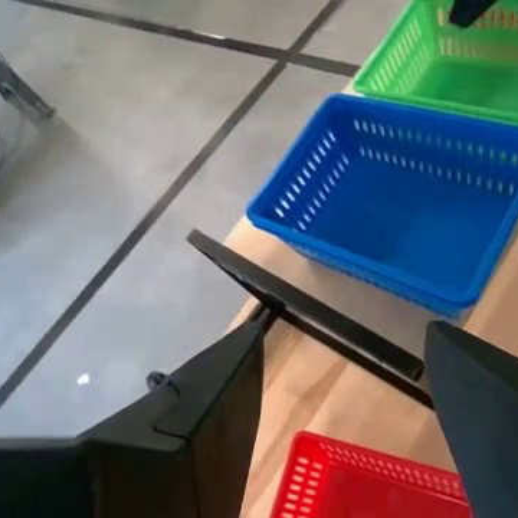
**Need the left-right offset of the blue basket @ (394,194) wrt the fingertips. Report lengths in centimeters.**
Right 5.0 cm

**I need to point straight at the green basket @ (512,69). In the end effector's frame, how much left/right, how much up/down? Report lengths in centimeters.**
Right 15.5 cm; up 7.5 cm

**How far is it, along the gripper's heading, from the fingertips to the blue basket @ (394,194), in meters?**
0.234 m

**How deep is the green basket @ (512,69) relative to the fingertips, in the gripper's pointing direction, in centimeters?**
31.3 cm

